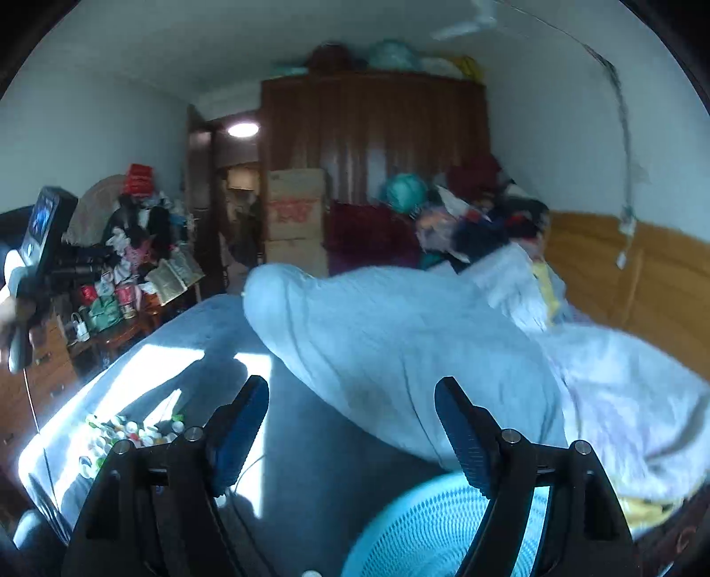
Does the photo show a cluttered side table? Yes or no?
Answer:
Yes
Point to a rumpled pale blue duvet, then give the depth in m.
Answer:
x=399, y=346, 0.774 m
How far does the spot at x=203, y=436 sit from the dark wardrobe at x=372, y=132?
Answer:
Approximately 2.286 m
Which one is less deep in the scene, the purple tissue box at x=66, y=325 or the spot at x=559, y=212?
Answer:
I can't answer that: there isn't a purple tissue box in the photo.
